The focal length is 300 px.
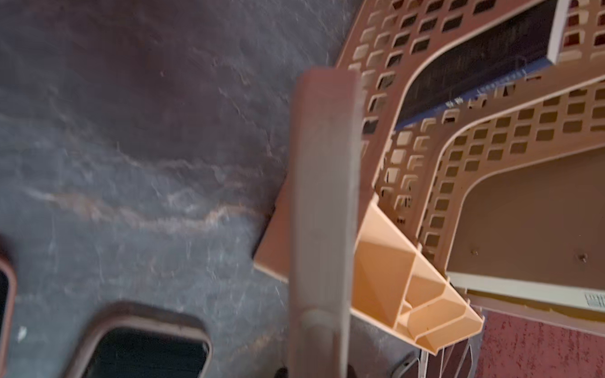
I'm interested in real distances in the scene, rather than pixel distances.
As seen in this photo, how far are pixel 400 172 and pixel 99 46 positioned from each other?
9.53 inches

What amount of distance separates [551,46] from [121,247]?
0.27 metres

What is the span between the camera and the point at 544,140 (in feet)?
0.98

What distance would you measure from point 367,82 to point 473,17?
8.3 cm

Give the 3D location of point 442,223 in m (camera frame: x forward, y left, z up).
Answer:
(0.323, -0.153, -0.036)

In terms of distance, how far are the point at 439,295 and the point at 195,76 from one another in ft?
0.91

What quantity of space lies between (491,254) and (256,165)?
24.1 cm

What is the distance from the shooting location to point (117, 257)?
181mm

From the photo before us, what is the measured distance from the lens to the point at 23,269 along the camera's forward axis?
0.15 m

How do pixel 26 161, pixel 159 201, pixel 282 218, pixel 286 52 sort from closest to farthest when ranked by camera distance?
pixel 26 161, pixel 159 201, pixel 282 218, pixel 286 52

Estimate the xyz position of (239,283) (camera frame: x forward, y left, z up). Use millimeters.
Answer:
(237, 49, -70)

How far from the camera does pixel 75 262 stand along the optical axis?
6.61 inches

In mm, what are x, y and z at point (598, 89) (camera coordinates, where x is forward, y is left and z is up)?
(290, -290, 91)

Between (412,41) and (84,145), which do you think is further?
(412,41)

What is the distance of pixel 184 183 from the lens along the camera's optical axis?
20.6 cm

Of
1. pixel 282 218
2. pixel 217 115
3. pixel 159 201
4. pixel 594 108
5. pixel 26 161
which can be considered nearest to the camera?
pixel 26 161

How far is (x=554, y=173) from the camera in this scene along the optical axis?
283mm

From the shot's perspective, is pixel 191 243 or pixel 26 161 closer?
pixel 26 161

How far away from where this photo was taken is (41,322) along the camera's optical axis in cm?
15.9

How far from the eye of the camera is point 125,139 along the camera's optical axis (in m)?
0.18

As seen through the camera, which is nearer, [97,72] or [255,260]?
[97,72]

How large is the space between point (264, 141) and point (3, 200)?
154 millimetres

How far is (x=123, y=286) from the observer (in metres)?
0.18
